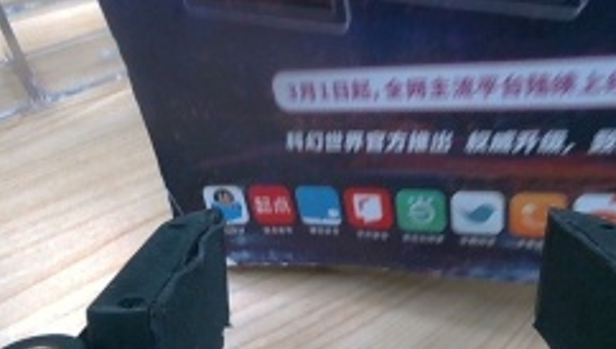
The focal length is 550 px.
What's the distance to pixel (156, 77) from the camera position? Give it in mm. 153 millimeters
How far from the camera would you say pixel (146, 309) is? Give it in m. 0.067 meters
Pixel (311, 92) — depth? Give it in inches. 5.6 inches
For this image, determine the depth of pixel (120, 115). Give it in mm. 257 millimeters
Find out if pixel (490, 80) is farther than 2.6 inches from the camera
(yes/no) yes
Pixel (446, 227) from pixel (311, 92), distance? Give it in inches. 2.1 inches
